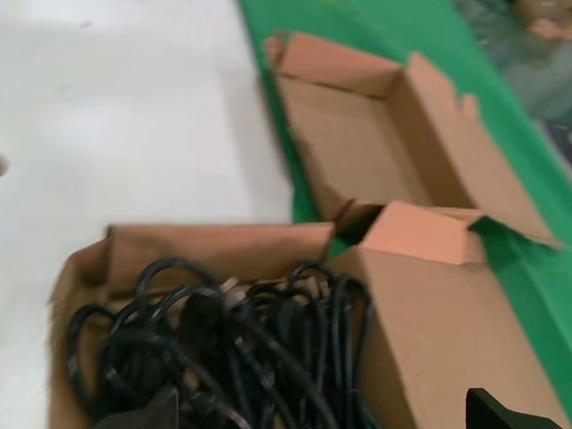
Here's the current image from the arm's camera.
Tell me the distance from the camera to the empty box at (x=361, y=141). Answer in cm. ~51.5 centimetres
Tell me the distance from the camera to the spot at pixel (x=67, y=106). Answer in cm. ~36.8 centimetres
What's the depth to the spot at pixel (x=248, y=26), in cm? ~55.9 centimetres
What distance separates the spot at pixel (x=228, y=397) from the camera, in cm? ~26.0 centimetres
